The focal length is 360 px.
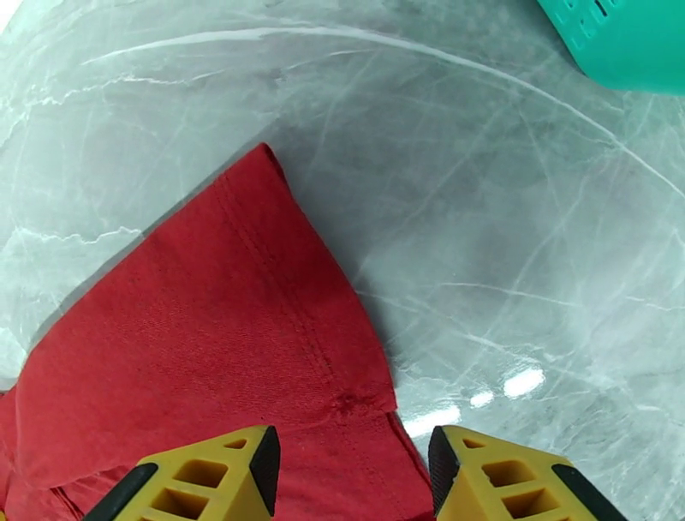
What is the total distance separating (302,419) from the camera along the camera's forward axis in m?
0.132

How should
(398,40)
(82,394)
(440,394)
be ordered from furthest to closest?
(82,394), (440,394), (398,40)

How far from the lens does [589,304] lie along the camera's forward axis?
0.384 ft

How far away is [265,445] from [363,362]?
0.182 feet

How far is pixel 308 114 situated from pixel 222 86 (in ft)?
0.131

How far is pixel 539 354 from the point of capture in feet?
0.405

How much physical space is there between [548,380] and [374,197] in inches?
3.95

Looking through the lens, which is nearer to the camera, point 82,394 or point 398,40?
point 398,40

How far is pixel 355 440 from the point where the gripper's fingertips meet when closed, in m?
0.046

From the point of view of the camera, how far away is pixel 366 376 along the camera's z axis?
0.128 meters

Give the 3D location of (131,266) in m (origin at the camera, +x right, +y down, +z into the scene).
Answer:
(-0.100, 0.002, 0.139)

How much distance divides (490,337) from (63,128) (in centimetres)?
24.1

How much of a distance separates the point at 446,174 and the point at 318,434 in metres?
0.110

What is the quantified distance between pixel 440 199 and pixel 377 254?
1.15 inches

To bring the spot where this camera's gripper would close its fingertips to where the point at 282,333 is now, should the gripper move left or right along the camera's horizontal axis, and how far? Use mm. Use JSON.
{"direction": "left", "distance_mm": 27}

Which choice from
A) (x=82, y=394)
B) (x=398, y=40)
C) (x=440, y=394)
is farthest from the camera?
(x=82, y=394)

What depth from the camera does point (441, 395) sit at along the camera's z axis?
13.2 cm

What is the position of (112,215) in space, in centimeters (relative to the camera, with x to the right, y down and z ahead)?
(-11.5, -2.2, 14.2)

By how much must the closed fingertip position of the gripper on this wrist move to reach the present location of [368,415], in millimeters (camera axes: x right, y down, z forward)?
(4, 9, 39)

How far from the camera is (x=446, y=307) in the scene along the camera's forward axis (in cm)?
12.6

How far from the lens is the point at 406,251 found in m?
0.125

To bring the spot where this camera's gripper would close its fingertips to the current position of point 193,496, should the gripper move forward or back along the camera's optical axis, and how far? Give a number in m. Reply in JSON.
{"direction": "back", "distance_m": 0.036}

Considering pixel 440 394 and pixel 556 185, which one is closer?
pixel 556 185

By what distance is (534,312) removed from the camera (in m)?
0.121

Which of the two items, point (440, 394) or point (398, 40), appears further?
point (440, 394)

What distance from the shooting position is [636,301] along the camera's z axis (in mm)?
113

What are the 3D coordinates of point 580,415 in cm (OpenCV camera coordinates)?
(10.2, 6.8, 12.5)
